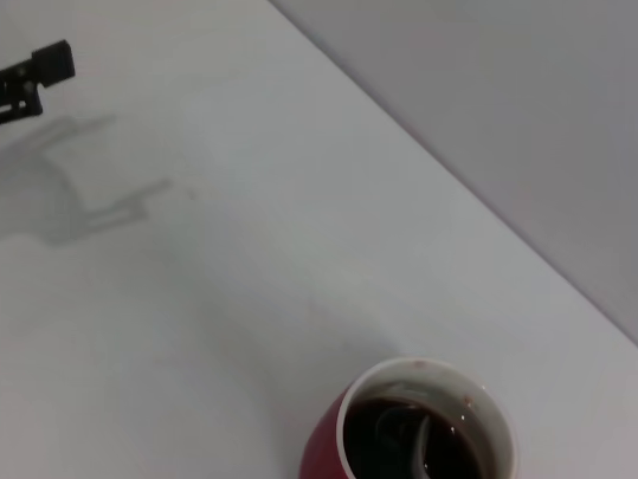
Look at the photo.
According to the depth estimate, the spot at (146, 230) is 447 millimetres from the camera.
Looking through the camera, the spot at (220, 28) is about 581 millimetres away.
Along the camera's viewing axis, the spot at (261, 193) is 481 millimetres out.
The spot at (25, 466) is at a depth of 348 millimetres.
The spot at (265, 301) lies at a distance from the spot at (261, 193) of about 86 millimetres.
